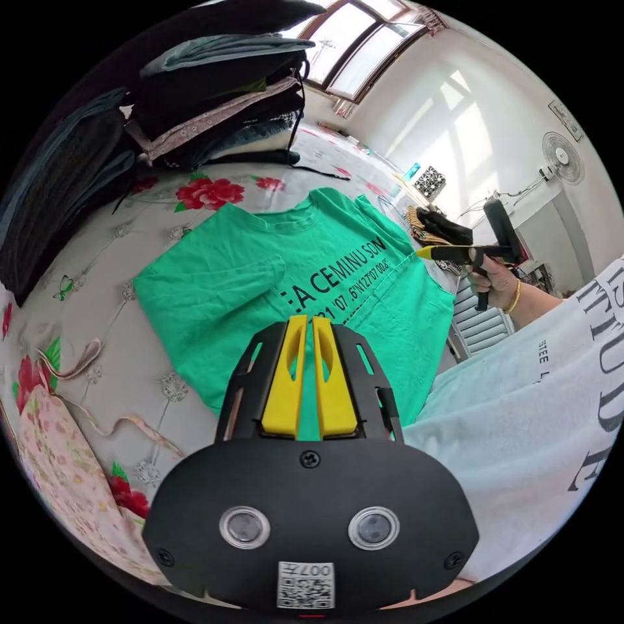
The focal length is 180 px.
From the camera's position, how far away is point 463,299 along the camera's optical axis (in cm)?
162.2

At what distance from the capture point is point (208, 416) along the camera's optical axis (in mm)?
168

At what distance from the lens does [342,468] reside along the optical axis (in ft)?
0.141

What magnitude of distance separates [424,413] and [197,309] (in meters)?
0.411

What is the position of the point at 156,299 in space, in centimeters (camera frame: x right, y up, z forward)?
(-19.9, 2.3, 18.1)

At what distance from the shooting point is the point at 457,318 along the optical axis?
66.03 inches

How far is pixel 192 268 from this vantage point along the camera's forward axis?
0.727ft

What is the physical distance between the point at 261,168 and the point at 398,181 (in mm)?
1430

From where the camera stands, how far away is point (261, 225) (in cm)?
30.2

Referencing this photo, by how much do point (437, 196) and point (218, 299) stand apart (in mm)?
2217

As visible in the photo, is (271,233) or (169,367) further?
(271,233)

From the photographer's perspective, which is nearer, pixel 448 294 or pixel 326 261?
pixel 326 261

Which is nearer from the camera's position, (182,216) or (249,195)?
(182,216)

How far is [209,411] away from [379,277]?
0.398 meters

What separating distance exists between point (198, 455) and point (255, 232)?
12.73 inches

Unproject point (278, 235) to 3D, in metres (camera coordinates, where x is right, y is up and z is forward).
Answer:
(-0.065, 0.150, 0.315)

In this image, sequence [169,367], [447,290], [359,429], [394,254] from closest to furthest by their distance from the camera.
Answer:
[359,429], [169,367], [394,254], [447,290]

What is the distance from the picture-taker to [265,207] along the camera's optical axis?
34.8 centimetres

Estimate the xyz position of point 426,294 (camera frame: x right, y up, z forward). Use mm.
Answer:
(316, 63, 455)

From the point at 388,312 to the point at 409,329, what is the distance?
0.201 feet

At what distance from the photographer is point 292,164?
1.618 ft

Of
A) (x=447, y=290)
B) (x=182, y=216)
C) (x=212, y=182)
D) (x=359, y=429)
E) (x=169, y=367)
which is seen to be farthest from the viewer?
(x=447, y=290)

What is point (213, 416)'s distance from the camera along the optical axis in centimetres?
17.1
